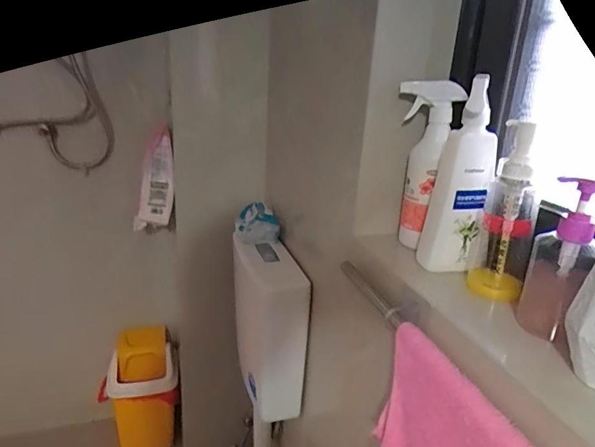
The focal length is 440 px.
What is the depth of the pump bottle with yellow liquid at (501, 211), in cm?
51.0
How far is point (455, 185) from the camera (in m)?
0.523
